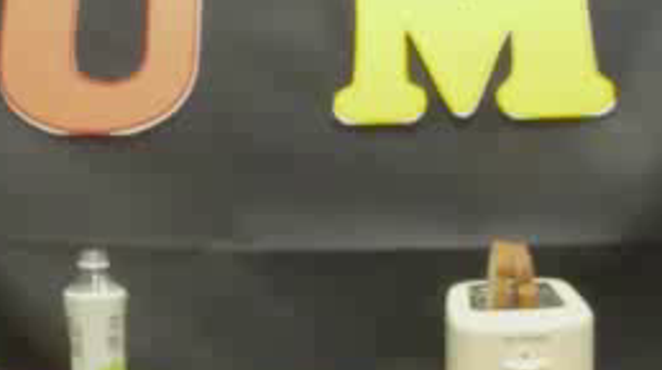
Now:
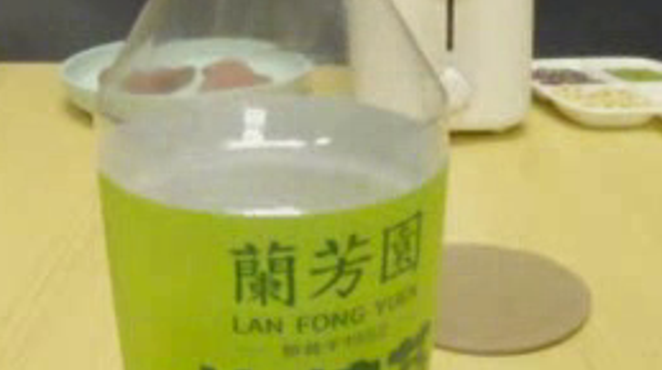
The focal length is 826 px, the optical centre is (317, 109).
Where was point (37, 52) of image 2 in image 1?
out of view
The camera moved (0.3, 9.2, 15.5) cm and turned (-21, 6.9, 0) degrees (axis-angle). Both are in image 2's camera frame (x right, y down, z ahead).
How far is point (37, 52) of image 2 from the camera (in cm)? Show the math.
Match in image 1: out of view, so can't triangulate
Depth ≈ 82.0 cm
